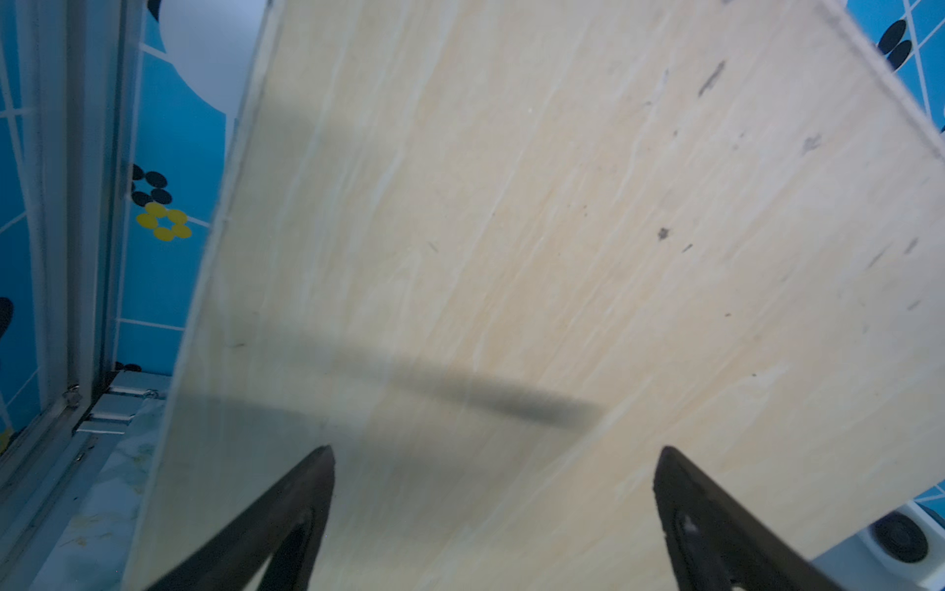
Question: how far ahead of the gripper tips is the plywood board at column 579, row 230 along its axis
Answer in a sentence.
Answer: The plywood board at column 579, row 230 is 0.8 in ahead.

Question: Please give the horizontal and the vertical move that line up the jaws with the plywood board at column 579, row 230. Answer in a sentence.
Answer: Move the gripper 0.9 in right and 2.3 in up.

